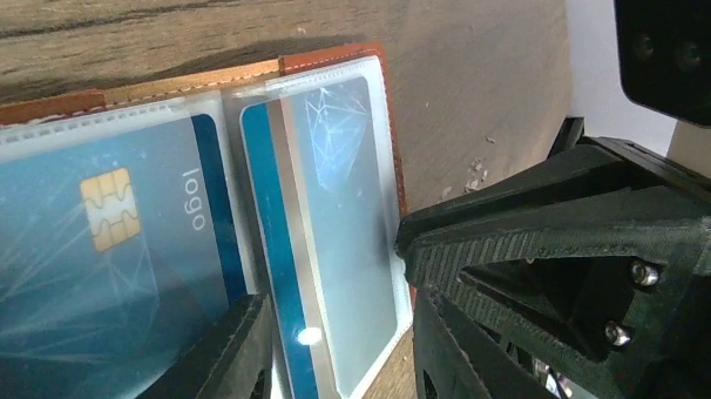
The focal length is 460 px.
1. Horizontal alignment with the card holder at pixel x=271, y=169 requires moving which way, left or right?
left
2. So is the bright blue credit card at pixel x=99, y=265 left of the fingers, or right of them?
left
3. With 0.7 centimeters more along my pointing direction, would I still be short of the card holder at pixel x=271, y=169?
yes
4. Homework: in the wrist camera image, how far above or below the gripper axis is the bright blue credit card at pixel x=99, y=265?
up: 2.7 centimeters
